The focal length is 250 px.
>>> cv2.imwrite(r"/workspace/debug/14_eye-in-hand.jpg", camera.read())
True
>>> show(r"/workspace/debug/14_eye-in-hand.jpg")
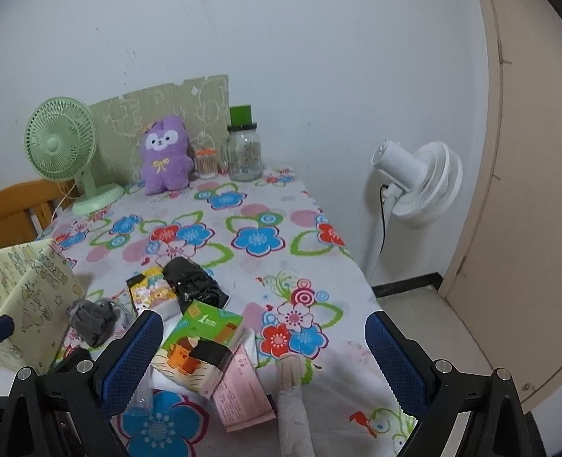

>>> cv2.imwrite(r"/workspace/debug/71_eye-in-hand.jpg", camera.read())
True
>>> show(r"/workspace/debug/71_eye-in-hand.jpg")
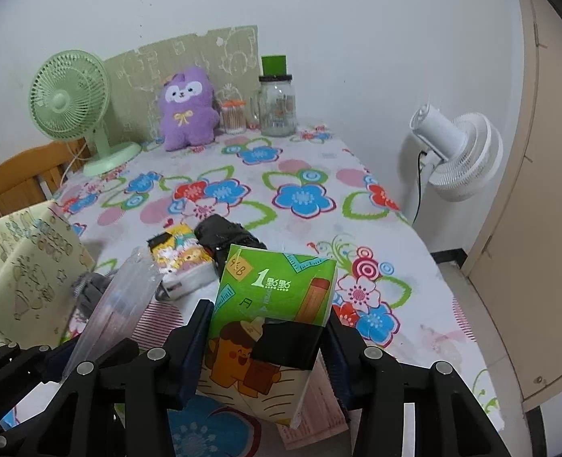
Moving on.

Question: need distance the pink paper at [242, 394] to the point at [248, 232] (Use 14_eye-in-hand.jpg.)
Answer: The actual distance between the pink paper at [242, 394] and the point at [248, 232] is close to 27.0 centimetres.

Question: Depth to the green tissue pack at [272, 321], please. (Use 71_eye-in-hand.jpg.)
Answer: Judging by eye, the green tissue pack at [272, 321] is 9.0 centimetres from the camera.

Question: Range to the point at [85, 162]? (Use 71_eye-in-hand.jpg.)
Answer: The camera is separated from the point at [85, 162] by 57.0 centimetres.

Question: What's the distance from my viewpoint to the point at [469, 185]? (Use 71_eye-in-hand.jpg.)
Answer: The camera's distance to the point at [469, 185] comes out to 48.9 centimetres.

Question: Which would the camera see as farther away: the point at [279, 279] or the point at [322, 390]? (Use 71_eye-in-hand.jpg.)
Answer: Out of the point at [279, 279] and the point at [322, 390], the one further from the camera is the point at [322, 390].

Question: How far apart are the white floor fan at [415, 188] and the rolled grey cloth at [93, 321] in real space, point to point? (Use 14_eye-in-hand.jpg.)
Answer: The Euclidean distance from the white floor fan at [415, 188] to the rolled grey cloth at [93, 321] measures 76.7 centimetres.

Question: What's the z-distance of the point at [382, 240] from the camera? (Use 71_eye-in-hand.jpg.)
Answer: Looking through the camera, the point at [382, 240] is about 25.6 centimetres away.

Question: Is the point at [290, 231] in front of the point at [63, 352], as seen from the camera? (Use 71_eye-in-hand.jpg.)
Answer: No.

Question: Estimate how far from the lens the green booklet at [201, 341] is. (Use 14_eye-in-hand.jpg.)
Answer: The picture puts the green booklet at [201, 341] at a depth of 16.5 centimetres.

